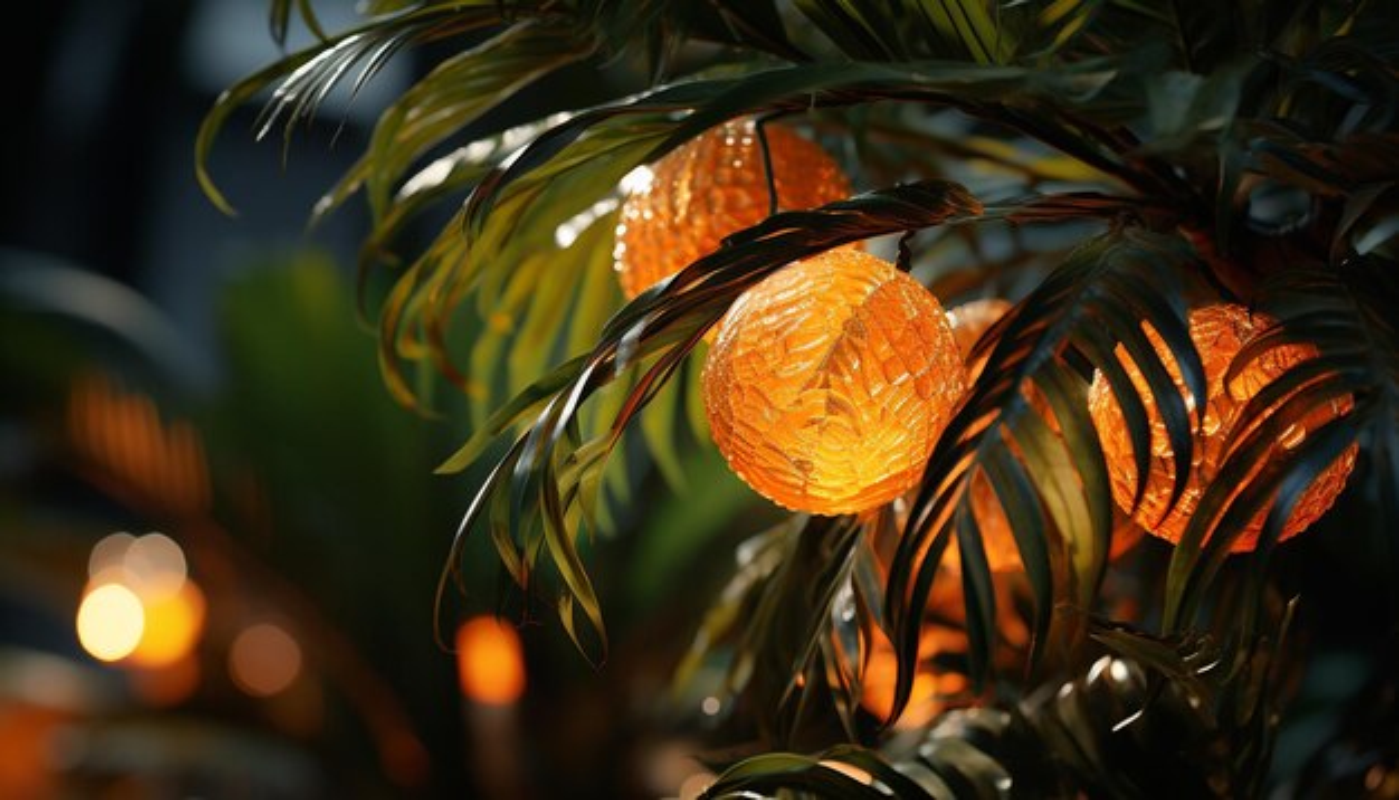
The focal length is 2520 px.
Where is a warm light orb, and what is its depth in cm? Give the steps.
Location: (832, 383)
Opposite edges: (758, 492), (903, 273)
Span in pixels = √((903 - 758)² + (492 - 273)²) = 263 px
Actual span ≈ 10.3 cm
Depth = focal length × actual span / span in pixels = 2520 × 10.3 / 263 = 98.7 cm
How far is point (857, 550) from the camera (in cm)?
110.9
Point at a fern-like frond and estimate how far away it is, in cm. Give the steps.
Location: (1040, 452)
Opposite edges: (897, 707), (1160, 237)
Span in pixels = √((1160 - 897)² + (707 - 237)²) = 539 px
Actual span ≈ 19.4 cm
Depth = focal length × actual span / span in pixels = 2520 × 19.4 / 539 = 90.7 cm
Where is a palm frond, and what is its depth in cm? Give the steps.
Location: (658, 354)
Opposite edges: (452, 568), (948, 184)
Span in pixels = √((948 - 452)² + (568 - 184)²) = 627 px
Actual span ≈ 23.9 cm
Depth = focal length × actual span / span in pixels = 2520 × 23.9 / 627 = 96.1 cm
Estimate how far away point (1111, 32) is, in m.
1.109
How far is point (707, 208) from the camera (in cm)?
111.1
